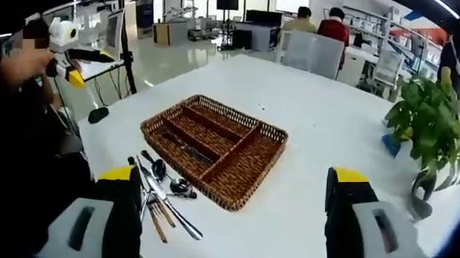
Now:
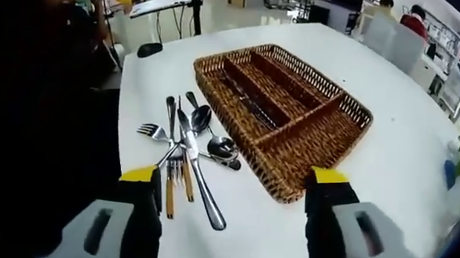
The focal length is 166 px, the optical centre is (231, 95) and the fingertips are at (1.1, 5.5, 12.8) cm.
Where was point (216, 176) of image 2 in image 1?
[183, 205]
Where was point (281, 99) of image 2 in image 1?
[212, 141]
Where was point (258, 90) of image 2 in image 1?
[192, 139]
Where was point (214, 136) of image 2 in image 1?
[172, 179]
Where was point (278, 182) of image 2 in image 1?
[222, 198]
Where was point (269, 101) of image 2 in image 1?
[202, 145]
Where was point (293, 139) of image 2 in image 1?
[227, 168]
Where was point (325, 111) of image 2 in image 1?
[247, 141]
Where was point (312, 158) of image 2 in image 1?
[245, 177]
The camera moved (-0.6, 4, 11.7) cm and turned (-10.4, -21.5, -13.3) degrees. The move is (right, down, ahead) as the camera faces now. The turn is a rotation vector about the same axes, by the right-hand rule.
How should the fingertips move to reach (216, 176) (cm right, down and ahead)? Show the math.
Same point in image 1: (183, 205)
Lens distortion: too large to triangulate
Depth ≈ 22.5 cm
Right of the camera ≈ -2.2 cm
Down from the camera ≈ 12.0 cm
Offset = (right, down, depth) - fingertips = (-2.2, 12.0, 22.5) - (1.1, 5.5, 12.8) = (-3.3, 6.5, 9.7) cm
Between the fingers? no
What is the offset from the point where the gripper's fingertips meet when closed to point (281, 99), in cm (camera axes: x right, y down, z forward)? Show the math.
Same point in image 1: (212, 141)
Lens distortion: too large to triangulate
Depth ≈ 34.9 cm
Right of the camera ≈ 10.9 cm
Down from the camera ≈ 1.0 cm
Offset = (right, down, depth) - fingertips = (10.9, 1.0, 34.9) - (1.1, 5.5, 12.8) = (9.8, -4.5, 22.1) cm
Between the fingers? no
